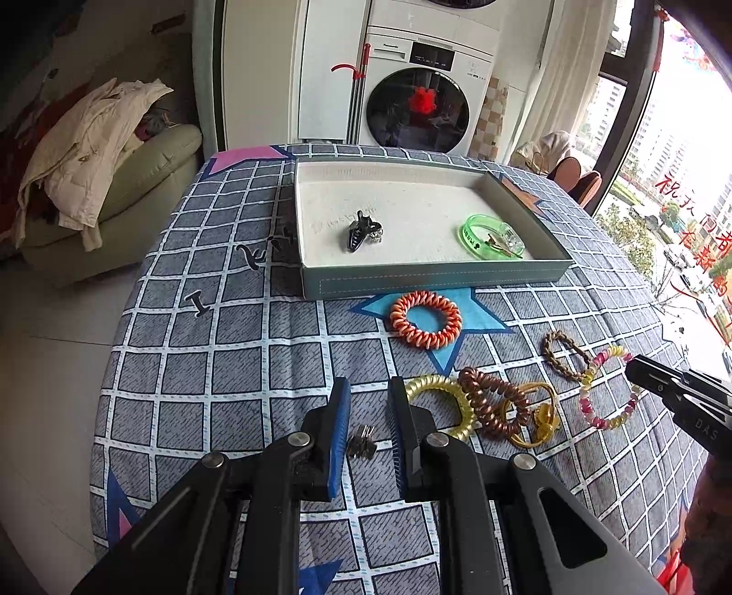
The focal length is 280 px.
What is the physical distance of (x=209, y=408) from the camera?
158 millimetres

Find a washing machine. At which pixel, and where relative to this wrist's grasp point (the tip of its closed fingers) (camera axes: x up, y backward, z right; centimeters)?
[421, 109], offset (97.4, -91.1, 24.2)

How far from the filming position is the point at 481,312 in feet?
0.772

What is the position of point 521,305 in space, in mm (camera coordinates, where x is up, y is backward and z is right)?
(7, -248, 149)

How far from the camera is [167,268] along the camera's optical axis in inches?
8.85

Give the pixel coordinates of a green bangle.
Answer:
(489,235)

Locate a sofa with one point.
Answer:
(114,192)

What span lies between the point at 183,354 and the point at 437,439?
189 mm

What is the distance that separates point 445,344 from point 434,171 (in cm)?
28.3

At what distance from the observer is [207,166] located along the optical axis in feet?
1.184

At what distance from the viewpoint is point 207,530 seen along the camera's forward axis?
40 millimetres

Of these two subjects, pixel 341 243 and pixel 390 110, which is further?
pixel 390 110

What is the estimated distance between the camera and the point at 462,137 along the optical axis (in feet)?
3.813

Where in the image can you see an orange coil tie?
(425, 319)

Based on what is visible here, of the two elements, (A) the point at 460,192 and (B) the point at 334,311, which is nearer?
(B) the point at 334,311

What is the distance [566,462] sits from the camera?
15.4 cm

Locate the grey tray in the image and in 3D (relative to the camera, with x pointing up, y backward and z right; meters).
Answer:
[435, 279], at (0.028, -0.229, 0.055)

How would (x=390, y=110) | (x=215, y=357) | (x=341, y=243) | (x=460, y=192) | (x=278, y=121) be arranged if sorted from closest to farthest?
(x=215, y=357), (x=341, y=243), (x=460, y=192), (x=278, y=121), (x=390, y=110)

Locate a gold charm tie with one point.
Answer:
(538,417)

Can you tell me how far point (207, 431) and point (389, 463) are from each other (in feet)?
0.379

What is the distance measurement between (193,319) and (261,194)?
0.639 feet

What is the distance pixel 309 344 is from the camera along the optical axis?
193mm

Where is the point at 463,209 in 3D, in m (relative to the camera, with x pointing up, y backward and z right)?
(0.138, -0.343, 0.125)
